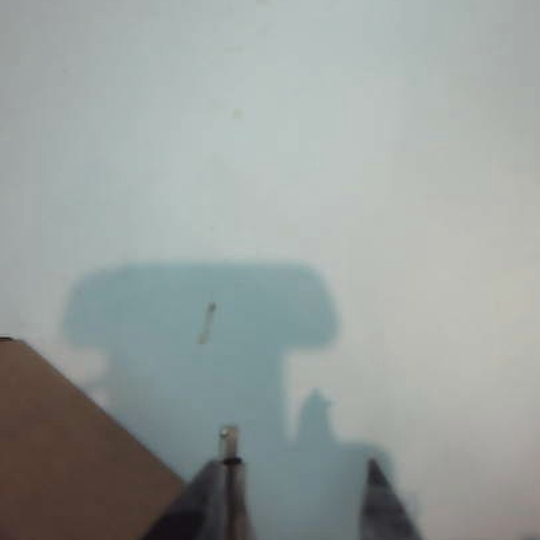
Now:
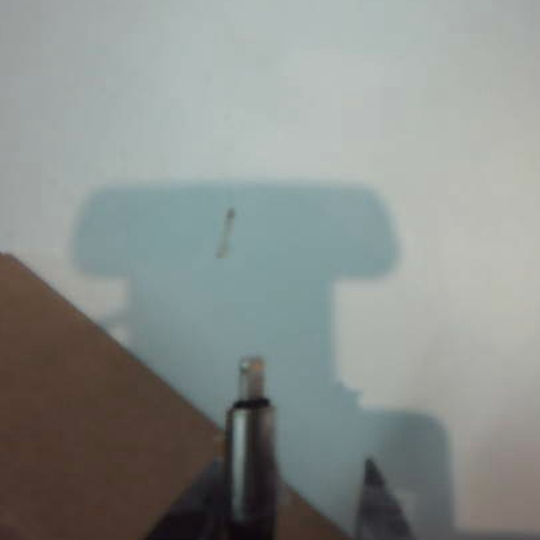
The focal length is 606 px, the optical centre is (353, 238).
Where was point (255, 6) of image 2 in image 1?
[236, 142]
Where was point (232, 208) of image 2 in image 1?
[213, 302]
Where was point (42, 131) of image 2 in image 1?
[54, 237]
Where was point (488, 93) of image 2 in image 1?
[418, 215]
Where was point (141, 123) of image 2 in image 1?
[139, 232]
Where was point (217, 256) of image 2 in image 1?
[198, 342]
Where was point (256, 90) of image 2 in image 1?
[235, 207]
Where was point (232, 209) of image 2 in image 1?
[213, 303]
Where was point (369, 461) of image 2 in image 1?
on the gripper
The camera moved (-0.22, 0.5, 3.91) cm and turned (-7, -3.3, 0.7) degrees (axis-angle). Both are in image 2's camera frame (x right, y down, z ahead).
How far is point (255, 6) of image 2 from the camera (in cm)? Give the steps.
In image 1: (236, 142)
Lens distortion: small
With the camera's turn undone = (236, 142) rotated by (7, 3.3, -0.7) degrees = (268, 67)
Parallax in y = 67 - 6 = 61 px
Pixels from centre = 67 - 238 = -171 px
Depth = (focal length * move down - pixels from centre * move ahead) / parallax = (606 * 0.5 - (-171) * 3.91) / 61 = (303 - (-668.61)) / 61 = 971.61 / 61 = 15.9 cm
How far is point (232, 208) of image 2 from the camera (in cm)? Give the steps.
In image 1: (213, 302)
Lens distortion: small
With the camera's turn undone = (213, 302) rotated by (7, 3.3, -0.7) degrees = (250, 229)
Parallax in y = 229 - 208 = 21 px
Pixels from centre = 229 - 238 = -9 px
Depth = (focal length * move down - pixels from centre * move ahead) / parallax = (606 * 0.5 - (-9) * 3.91) / 21 = (303 - (-35.19)) / 21 = 338.19 / 21 = 16.1 cm
